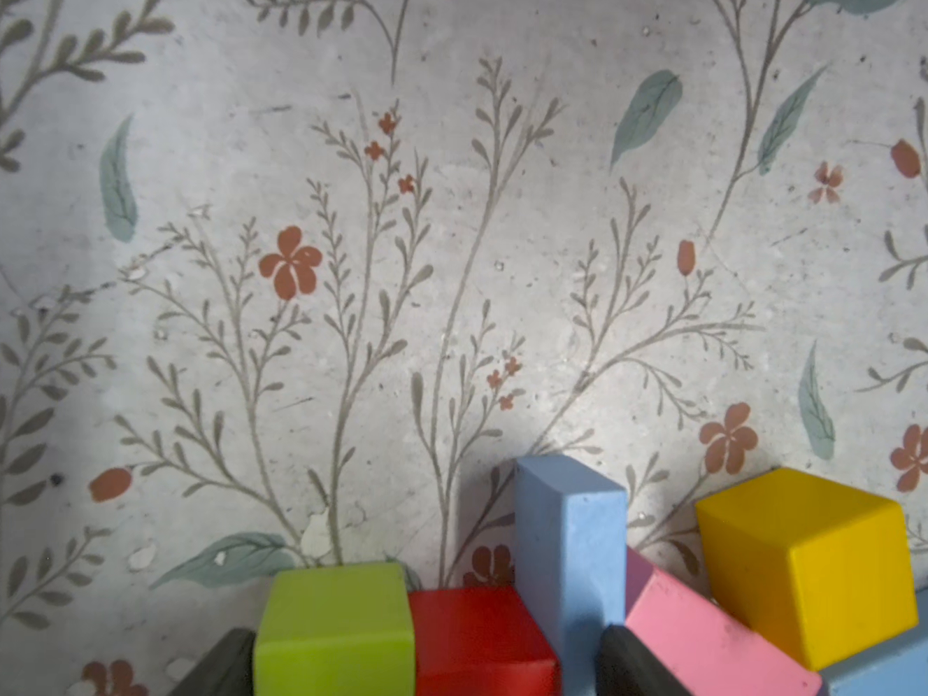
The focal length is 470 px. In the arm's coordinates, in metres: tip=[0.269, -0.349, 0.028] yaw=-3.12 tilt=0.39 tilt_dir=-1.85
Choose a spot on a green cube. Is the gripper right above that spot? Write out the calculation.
Green cube: pixel (334, 674)
Going straight down, the gripper lands at: (439, 651)
Gap right in the picture ≈ -0.020 m
Gap up in the picture ≈ 0.004 m
Picture right, in the arm's axes = (cos(yaw), sin(yaw)) = (cos(-3.12), sin(-3.12)) = (-1.000, -0.022)
Picture up, in the arm's axes = (-sin(yaw), cos(yaw)) = (0.022, -1.000)
Move = gap right × picture right + gap up × picture up = -0.020 × (-1.000, -0.022) + 0.004 × (0.022, -1.000) = (0.020, -0.004) m
Goal = tip + move = (0.269, -0.349) + (0.020, -0.004) = (0.289, -0.353) m
Length of the move = √(0.020² + (-0.004)²) = 0.02040 m
Lined up (within 0.02 m)? 0.02040 ≥ 0.02, so no
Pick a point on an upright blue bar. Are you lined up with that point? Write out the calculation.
Upright blue bar: pixel (570, 536)
Going straight down, the gripper lands at: (439, 651)
Gap right in the picture ≈ 0.025 m
Gap up in the picture ≈ 0.022 m
Picture right, in the arm's axes = (cos(yaw), sin(yaw)) = (cos(-3.12), sin(-3.12)) = (-1.000, -0.022)
Picture up, in the arm's axes = (-sin(yaw), cos(yaw)) = (0.022, -1.000)
Move = gap right × picture right + gap up × picture up = 0.025 × (-1.000, -0.022) + 0.022 × (0.022, -1.000) = (-0.025, -0.023) m
Goal = tip + move = (0.269, -0.349) + (-0.025, -0.023) = (0.244, -0.372) m
Length of the move = √((-0.025)² + (-0.023)²) = 0.034 m
Lined up (within 0.02 m)? 0.034 ≥ 0.02, so no
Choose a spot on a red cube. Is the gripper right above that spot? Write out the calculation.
Red cube: pixel (481, 681)
Going straight down, the gripper lands at: (439, 651)
Gap right in the picture ≈ 0.007 m
Gap up in the picture ≈ -0.001 m
Picture right, in the arm's axes = (cos(yaw), sin(yaw)) = (cos(-3.12), sin(-3.12)) = (-1.000, -0.022)
Picture up, in the arm's axes = (-sin(yaw), cos(yaw)) = (0.022, -1.000)
Move = gap right × picture right + gap up × picture up = 0.007 × (-1.000, -0.022) + (-0.001) × (0.022, -1.000) = (-0.007, 0.001) m
Goal = tip + move = (0.269, -0.349) + (-0.007, 0.001) = (0.262, -0.348) m
Length of the move = √((-0.007)² + 0.001²) = 0.007 m
Lined up (within 0.02 m)? 0.007 < 0.02, so yes
